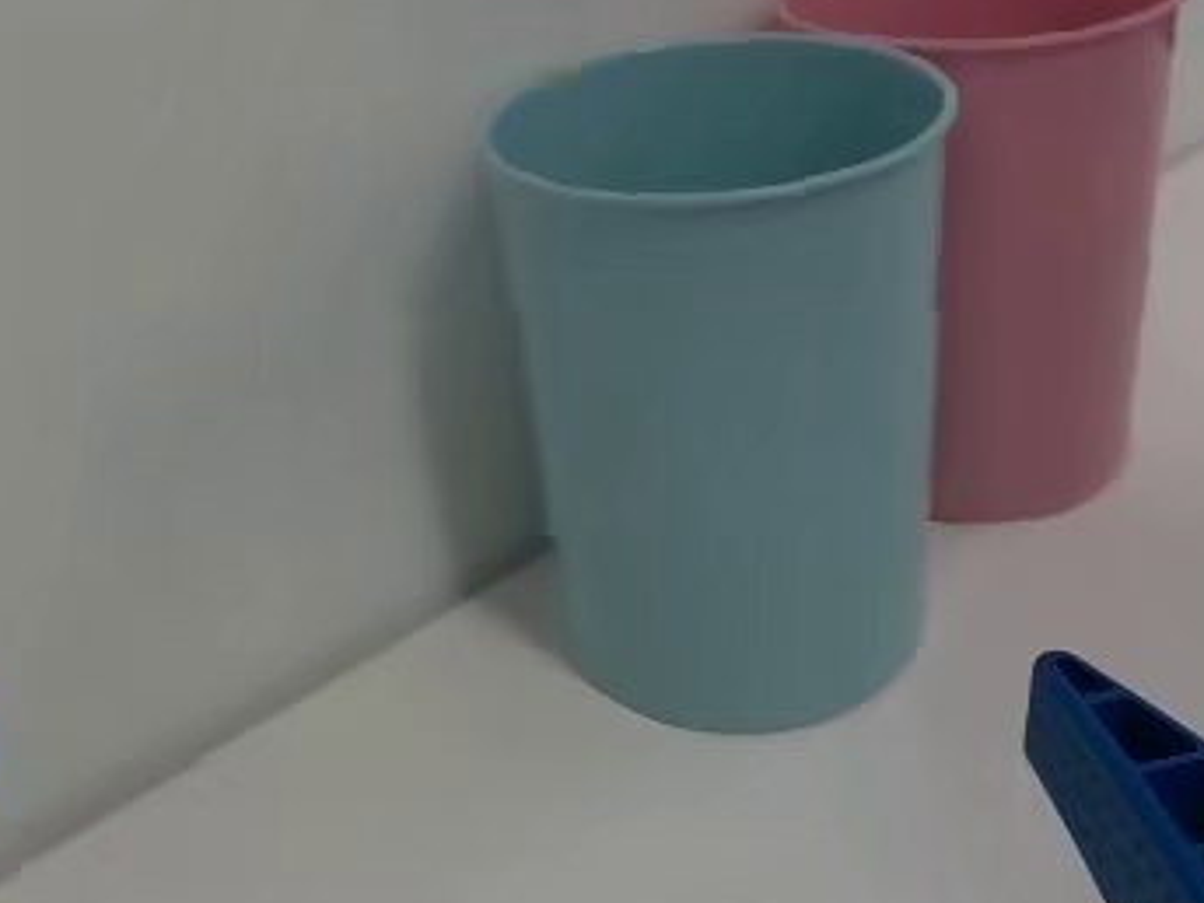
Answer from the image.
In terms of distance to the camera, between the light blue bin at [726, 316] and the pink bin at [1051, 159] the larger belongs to the pink bin.
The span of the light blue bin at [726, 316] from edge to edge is 6 inches.
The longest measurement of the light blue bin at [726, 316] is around 11 inches.
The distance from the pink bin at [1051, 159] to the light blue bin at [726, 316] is 7 inches.
